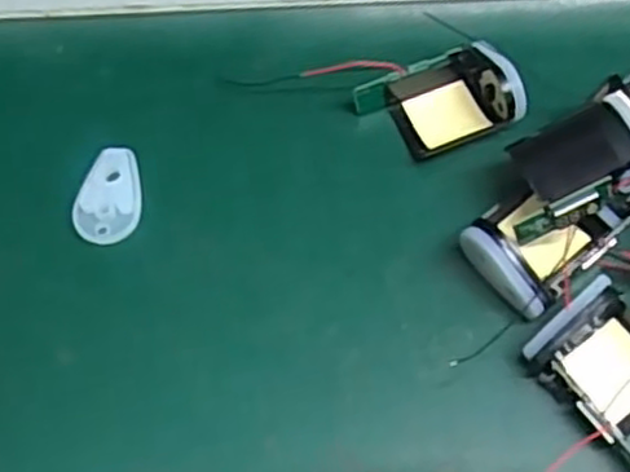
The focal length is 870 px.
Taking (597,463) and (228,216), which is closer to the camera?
(597,463)

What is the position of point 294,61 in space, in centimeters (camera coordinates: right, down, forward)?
(-0.8, -6.5, 32.7)

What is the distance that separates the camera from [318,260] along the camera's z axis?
0.968ft

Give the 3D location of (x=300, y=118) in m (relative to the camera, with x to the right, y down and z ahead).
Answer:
(-0.005, -0.043, 0.318)

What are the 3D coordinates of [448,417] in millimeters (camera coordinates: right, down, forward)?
(42, 57, 272)

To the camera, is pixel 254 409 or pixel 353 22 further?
pixel 353 22

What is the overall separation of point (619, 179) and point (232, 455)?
0.485ft

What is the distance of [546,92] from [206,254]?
0.441 ft

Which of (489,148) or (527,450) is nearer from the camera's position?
(527,450)

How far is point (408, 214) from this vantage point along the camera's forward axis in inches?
11.84

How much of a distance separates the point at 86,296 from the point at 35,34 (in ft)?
0.36

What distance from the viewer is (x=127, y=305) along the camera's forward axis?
29.6cm

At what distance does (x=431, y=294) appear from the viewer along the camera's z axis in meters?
0.29

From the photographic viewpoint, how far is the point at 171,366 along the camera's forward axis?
0.29 m

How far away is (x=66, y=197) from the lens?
0.31 meters

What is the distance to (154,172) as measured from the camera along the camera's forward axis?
0.31m

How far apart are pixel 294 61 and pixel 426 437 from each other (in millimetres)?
146

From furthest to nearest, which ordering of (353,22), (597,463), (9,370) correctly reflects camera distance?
(353,22) → (9,370) → (597,463)

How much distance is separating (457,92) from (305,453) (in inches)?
5.52

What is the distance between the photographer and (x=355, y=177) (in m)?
0.31

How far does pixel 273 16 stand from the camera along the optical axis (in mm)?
338

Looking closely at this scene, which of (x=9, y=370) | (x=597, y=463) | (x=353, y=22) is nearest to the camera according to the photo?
(x=597, y=463)

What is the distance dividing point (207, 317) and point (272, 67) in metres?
0.10
